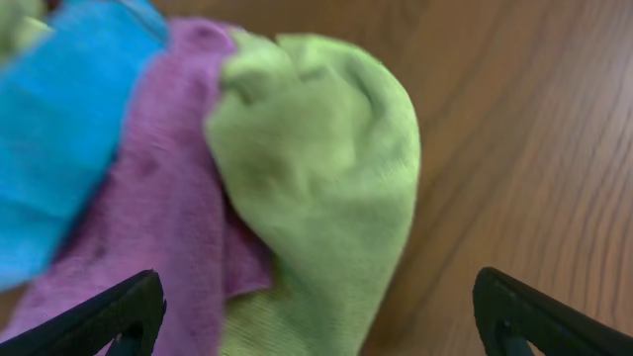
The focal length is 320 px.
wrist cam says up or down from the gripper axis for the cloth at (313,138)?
Go up to aim at the cloth at (313,138).
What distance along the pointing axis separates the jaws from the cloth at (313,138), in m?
0.094 m along the approach axis.
